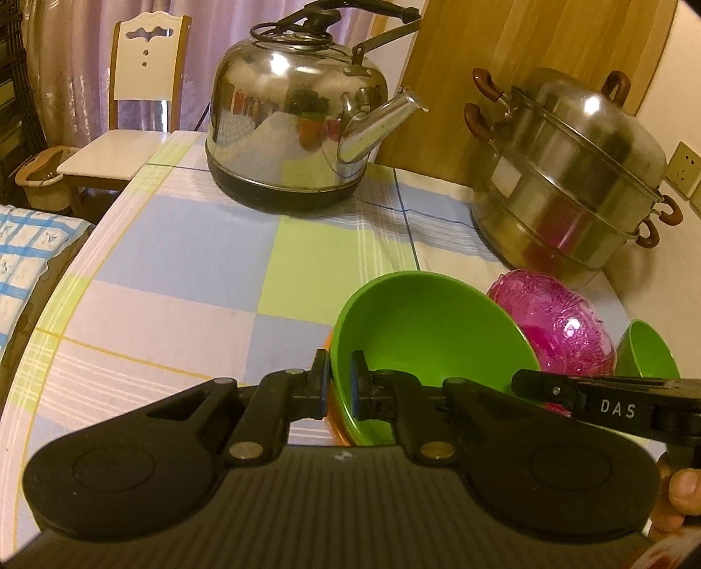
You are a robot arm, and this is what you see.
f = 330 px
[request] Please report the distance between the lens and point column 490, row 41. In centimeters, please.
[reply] 37.7 cm.
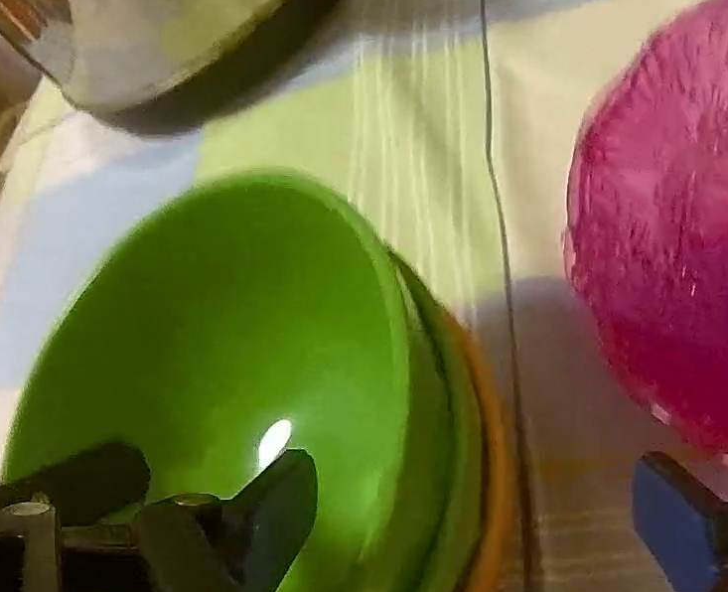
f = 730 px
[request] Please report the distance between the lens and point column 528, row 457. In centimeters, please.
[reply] 24.0 cm.
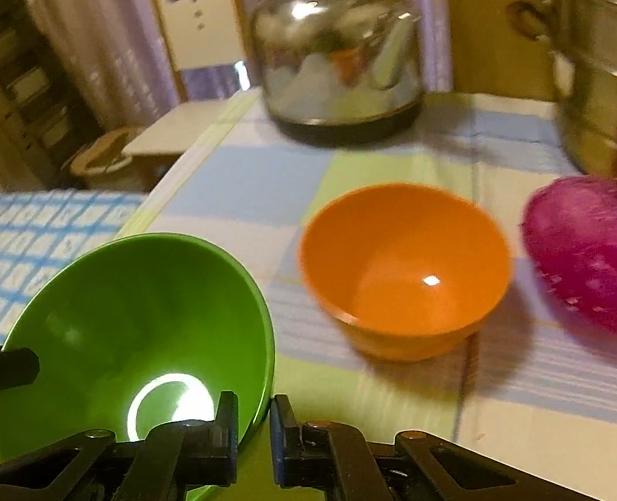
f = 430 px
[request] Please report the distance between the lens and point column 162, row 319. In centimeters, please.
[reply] 20.7 cm.
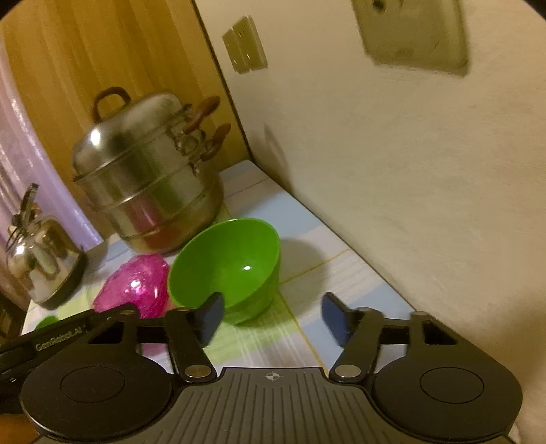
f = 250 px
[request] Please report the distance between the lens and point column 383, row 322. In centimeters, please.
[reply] 8.3 cm.
